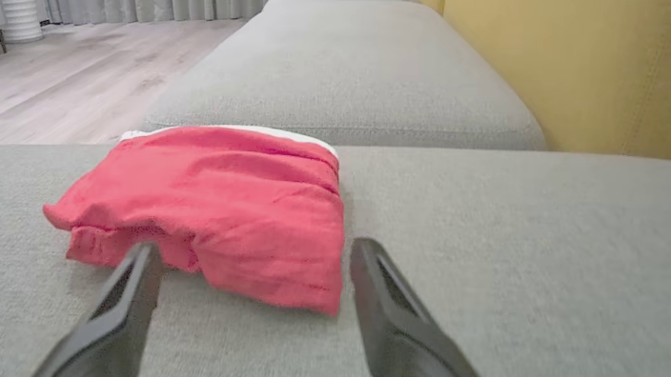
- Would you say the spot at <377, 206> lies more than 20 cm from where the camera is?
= yes
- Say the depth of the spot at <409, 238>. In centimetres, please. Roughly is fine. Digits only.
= 30
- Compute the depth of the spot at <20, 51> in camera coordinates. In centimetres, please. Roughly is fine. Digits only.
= 260
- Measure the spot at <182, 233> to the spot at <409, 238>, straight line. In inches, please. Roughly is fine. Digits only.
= 6
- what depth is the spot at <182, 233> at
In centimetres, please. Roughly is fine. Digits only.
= 21
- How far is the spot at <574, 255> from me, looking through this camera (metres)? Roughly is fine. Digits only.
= 0.30
